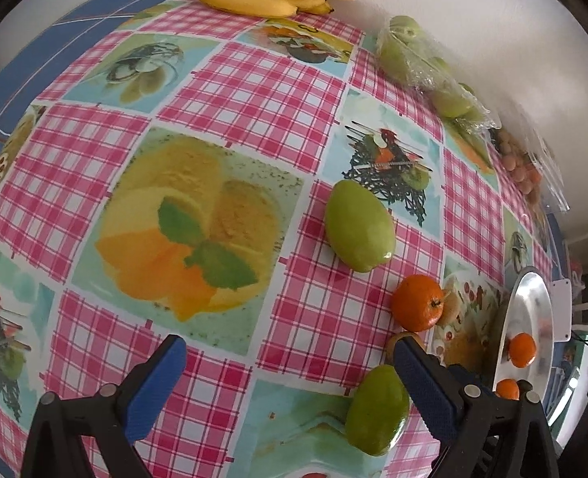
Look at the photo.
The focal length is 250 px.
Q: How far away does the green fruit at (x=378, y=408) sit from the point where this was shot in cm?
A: 10.7 centimetres
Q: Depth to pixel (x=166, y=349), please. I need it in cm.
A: 8.2 centimetres
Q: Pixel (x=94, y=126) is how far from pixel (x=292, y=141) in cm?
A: 15.5 centimetres
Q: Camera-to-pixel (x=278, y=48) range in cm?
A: 20.3 centimetres
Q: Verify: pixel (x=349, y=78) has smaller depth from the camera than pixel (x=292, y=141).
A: no
